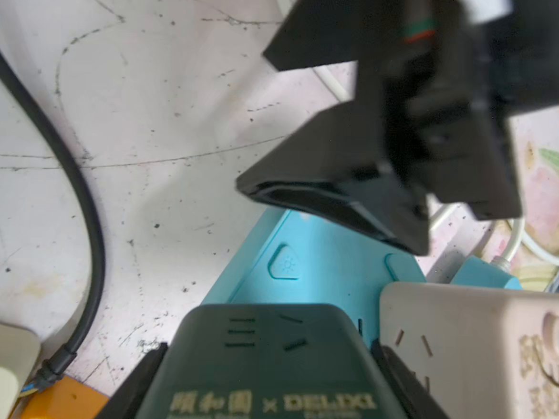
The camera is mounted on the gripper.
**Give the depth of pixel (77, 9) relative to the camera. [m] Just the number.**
0.156

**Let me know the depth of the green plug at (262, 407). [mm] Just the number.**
64

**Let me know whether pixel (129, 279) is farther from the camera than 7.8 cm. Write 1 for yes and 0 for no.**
1

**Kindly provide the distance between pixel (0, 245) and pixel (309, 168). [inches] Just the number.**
6.9

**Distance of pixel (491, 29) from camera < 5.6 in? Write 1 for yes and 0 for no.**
1

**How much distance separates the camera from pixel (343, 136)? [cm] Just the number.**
8.3

